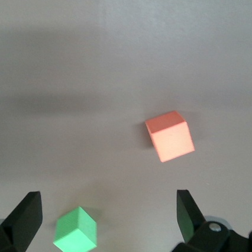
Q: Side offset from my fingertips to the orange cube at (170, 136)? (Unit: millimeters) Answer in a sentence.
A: The lateral offset of the orange cube at (170, 136) from the gripper fingertips is 92 millimeters right.
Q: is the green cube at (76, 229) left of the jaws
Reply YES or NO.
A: YES
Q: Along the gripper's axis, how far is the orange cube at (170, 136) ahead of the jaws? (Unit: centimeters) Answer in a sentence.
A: Measured along the approach axis, the fingertips are short of the orange cube at (170, 136) by 22.4 centimeters.
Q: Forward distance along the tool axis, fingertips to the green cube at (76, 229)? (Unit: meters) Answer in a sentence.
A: To be level with the green cube at (76, 229), the gripper must still advance 0.253 meters.
